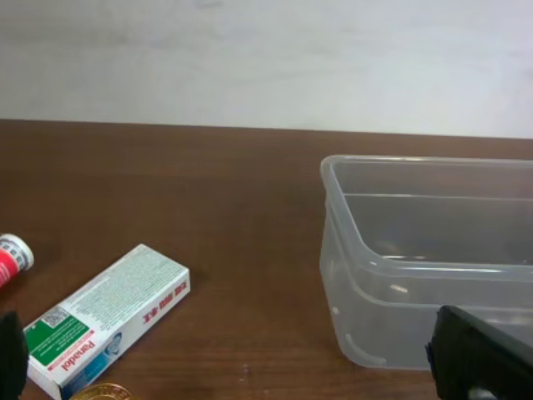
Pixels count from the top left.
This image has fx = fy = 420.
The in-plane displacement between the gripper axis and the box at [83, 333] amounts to 4 inches left and 5 inches down.
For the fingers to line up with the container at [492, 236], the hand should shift 9 inches right.
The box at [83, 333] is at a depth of 11 inches.
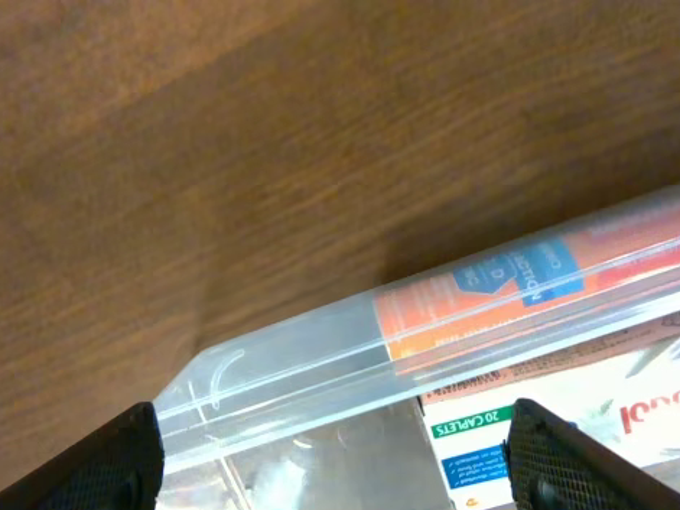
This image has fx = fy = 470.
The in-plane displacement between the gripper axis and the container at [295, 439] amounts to 1 inch left and 4 inches down.
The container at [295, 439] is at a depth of 8 inches.
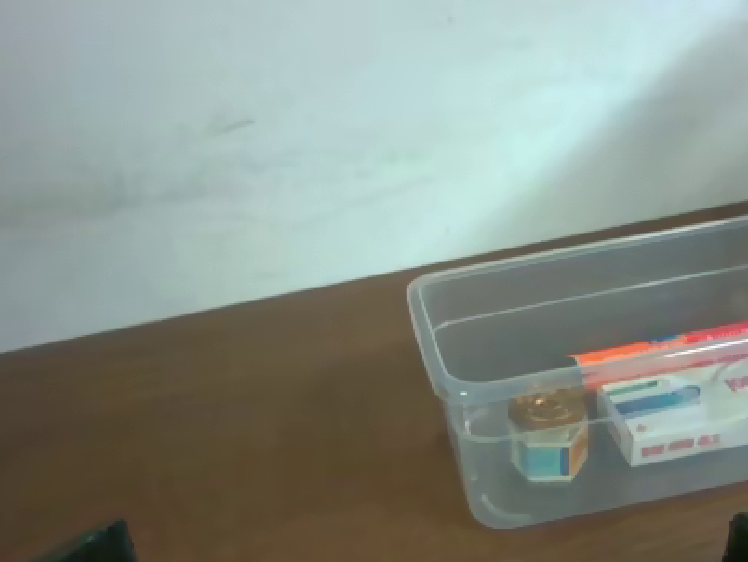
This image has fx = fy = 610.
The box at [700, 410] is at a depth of 12 inches.
